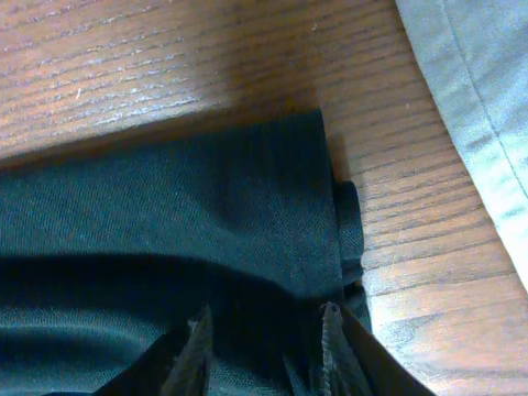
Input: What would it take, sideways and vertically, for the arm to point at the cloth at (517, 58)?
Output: The offset is 3.0 inches to the right and 2.5 inches up.
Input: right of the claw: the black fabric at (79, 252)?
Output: No.
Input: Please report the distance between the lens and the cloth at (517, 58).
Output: Close to 4.3 inches.
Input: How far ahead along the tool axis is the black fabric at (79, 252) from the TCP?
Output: Approx. 1.6 inches.
